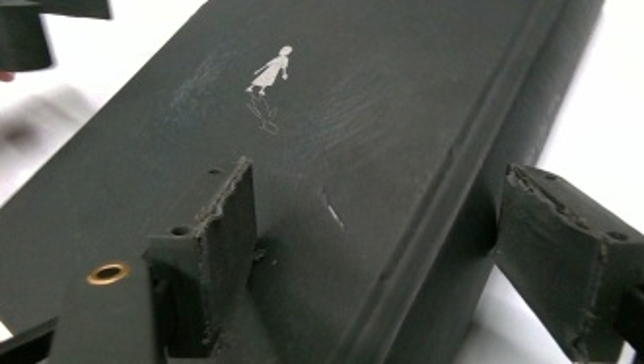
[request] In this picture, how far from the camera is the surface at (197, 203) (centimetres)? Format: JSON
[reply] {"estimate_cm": 8.0}
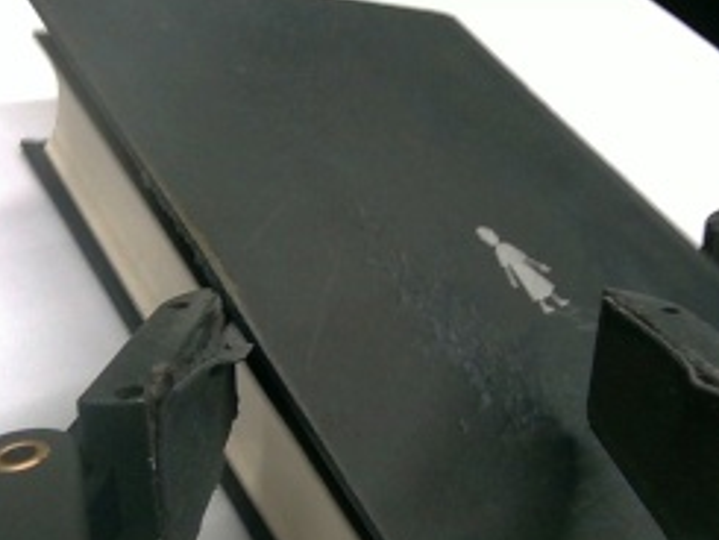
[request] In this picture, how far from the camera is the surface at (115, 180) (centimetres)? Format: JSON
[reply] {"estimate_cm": 11.6}
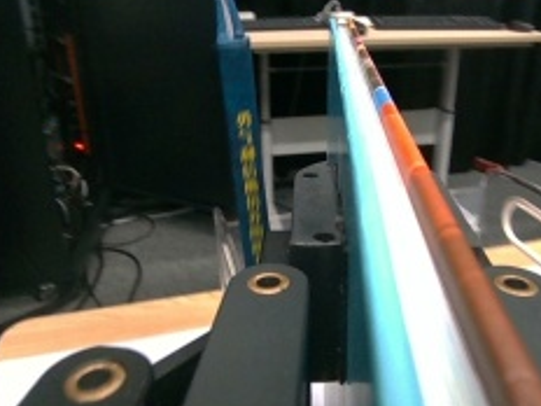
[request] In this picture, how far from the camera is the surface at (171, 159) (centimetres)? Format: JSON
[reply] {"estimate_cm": 184.2}
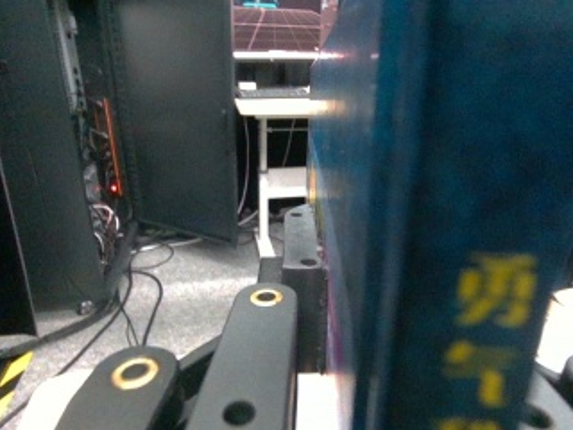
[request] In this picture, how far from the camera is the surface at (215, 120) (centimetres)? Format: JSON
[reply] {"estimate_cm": 151.2}
